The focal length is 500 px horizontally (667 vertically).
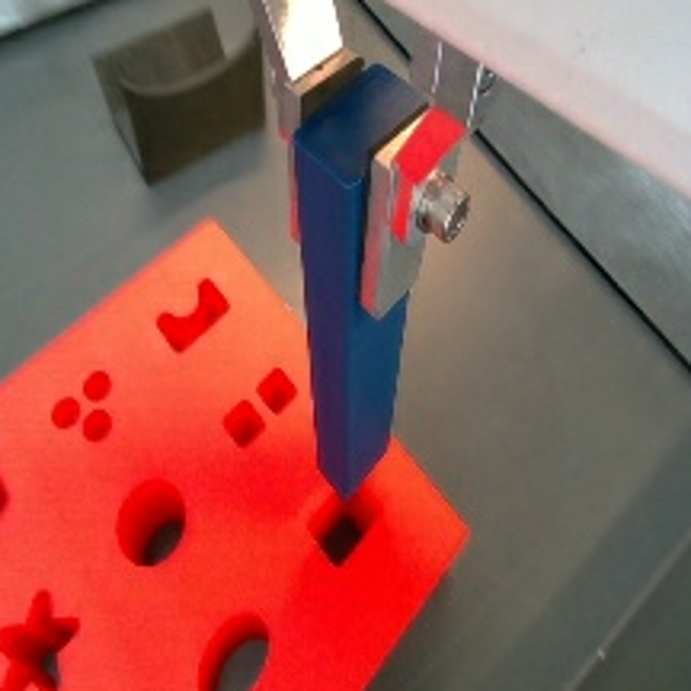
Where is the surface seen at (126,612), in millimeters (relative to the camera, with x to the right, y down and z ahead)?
(-107, 98, 236)

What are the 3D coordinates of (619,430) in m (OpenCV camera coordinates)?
(0.191, 0.045, 0.359)

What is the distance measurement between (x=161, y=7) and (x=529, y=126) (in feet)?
1.307

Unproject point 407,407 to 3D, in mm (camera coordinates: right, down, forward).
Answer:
(43, 33, 354)

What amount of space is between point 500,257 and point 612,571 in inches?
7.66

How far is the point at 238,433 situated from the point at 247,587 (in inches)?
2.91

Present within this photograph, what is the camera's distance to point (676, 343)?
0.389 meters

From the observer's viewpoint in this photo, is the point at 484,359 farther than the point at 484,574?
Yes

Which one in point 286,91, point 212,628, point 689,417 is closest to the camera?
point 286,91

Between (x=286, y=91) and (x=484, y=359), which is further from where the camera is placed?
(x=484, y=359)

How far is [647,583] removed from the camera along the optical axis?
0.314m

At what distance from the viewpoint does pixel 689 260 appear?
38.7 cm

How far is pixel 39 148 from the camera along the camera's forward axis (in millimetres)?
437

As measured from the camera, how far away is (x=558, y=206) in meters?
0.439

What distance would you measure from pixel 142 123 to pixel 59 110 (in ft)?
0.447

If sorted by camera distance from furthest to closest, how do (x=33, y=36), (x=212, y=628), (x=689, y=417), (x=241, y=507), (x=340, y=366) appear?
(x=33, y=36) → (x=689, y=417) → (x=241, y=507) → (x=212, y=628) → (x=340, y=366)

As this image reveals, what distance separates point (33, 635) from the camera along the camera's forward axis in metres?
0.239

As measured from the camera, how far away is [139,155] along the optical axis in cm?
40.8

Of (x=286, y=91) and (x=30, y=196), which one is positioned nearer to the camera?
(x=286, y=91)

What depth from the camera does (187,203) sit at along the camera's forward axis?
42.2cm

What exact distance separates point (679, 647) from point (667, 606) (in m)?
0.035

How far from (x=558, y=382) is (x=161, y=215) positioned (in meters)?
0.328

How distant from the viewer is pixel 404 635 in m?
0.290
